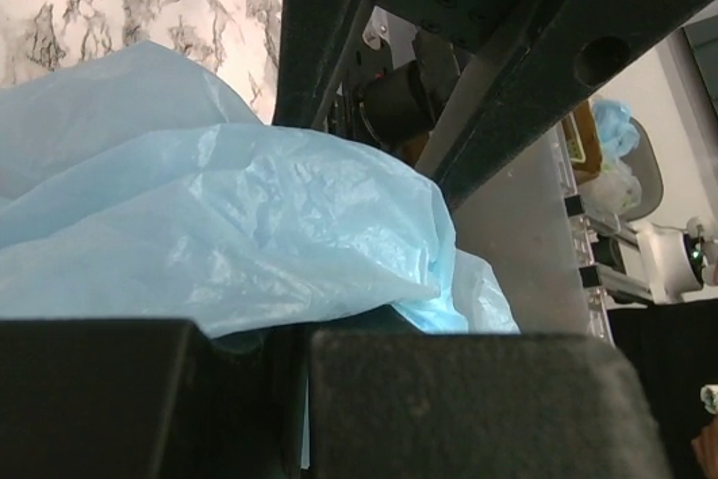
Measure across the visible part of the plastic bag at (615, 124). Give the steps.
Real size ≈ 14.8 cm
Opposite edges: (610, 100), (623, 154)
Apparent size = sqrt((623 - 610)^2 + (154 - 100)^2) = 56 px
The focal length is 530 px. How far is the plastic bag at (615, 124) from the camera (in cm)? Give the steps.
Distance = focal length * real size / apparent size = 530 * 14.8 / 56 = 140.1 cm
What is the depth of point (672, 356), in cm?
83.8
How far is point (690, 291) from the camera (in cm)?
93.4
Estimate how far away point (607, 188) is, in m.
1.318
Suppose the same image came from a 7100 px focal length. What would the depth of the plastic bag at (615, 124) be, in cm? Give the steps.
Distance = focal length * real size / apparent size = 7100 * 14.8 / 56 = 1876.4 cm
